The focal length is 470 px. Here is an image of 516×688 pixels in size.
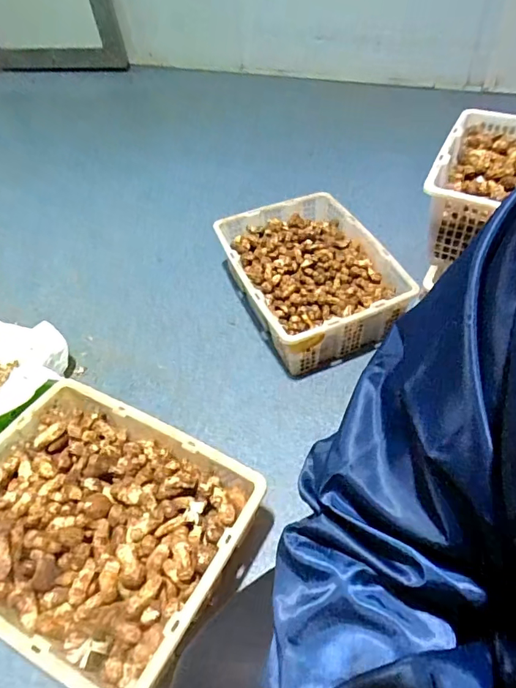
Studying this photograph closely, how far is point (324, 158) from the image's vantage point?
1782 millimetres

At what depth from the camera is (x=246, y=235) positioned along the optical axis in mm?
1235

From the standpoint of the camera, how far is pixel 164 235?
59.92 inches

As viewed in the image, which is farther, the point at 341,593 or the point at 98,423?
the point at 98,423

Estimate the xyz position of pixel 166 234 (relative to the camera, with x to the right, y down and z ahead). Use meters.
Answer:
(-0.286, -0.353, 1.517)

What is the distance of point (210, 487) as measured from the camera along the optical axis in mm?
802

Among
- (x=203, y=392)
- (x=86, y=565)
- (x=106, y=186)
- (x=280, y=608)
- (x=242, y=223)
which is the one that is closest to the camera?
(x=280, y=608)

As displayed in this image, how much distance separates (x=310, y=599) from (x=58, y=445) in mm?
742

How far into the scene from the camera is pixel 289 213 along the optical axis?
1.25 m

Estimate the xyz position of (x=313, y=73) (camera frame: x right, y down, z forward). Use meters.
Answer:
(0.245, -1.201, 1.997)

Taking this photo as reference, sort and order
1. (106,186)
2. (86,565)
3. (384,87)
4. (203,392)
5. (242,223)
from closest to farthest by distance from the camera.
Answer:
1. (86,565)
2. (203,392)
3. (242,223)
4. (384,87)
5. (106,186)

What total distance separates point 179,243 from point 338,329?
2.274ft

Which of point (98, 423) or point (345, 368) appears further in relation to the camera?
point (345, 368)

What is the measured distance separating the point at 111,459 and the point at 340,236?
2.479 feet

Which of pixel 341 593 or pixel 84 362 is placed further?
pixel 84 362

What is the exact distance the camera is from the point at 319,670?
0.25 meters

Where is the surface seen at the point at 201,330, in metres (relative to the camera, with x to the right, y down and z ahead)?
(-0.141, -0.037, 1.224)

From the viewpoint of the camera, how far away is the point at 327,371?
108.7 centimetres

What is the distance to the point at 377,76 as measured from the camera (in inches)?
75.04

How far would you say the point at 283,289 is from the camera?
1.12m

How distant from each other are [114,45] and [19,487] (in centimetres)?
219.3

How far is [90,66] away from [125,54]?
0.24 m

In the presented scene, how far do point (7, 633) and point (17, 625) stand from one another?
0.73 inches
